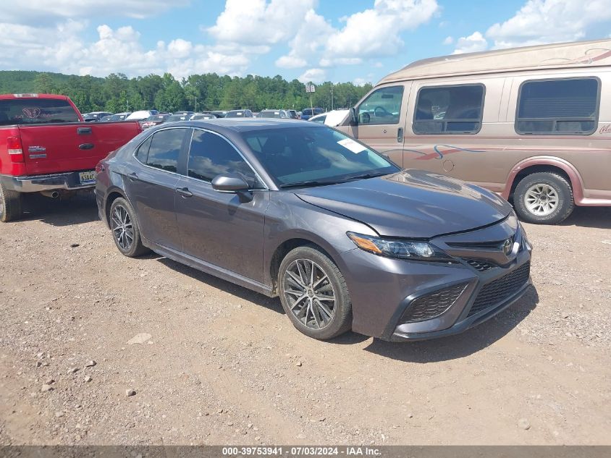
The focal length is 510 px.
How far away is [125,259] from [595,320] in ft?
16.2

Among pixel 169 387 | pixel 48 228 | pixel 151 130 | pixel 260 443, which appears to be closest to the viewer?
pixel 260 443

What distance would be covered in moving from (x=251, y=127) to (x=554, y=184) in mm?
4671

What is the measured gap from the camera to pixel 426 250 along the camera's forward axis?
3385 mm

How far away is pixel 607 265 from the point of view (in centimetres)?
541

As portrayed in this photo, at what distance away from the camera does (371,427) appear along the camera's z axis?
9.52 feet

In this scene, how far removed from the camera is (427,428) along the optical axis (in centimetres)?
288

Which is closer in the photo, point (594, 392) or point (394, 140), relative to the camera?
point (594, 392)

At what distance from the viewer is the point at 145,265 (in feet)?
19.2

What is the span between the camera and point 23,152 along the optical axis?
24.5ft

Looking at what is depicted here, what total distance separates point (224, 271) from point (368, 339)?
1.45 metres

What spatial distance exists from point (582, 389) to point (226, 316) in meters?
2.73

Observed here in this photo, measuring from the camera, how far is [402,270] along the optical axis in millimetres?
3325

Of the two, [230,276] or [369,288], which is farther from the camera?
[230,276]

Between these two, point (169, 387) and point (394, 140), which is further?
point (394, 140)

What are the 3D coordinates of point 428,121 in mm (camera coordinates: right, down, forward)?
(1996, -1743, 8251)

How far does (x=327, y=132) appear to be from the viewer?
518cm

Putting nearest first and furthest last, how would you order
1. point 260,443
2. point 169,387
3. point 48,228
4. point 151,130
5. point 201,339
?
point 260,443
point 169,387
point 201,339
point 151,130
point 48,228

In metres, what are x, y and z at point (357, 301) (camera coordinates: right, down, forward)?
(0.36, 0.50, 3.52)

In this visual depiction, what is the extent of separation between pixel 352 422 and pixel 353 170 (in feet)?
7.85

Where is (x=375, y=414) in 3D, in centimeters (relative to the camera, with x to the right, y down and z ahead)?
(42, 111, 301)

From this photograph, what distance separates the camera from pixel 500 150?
7.53 meters

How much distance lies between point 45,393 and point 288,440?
1700 mm
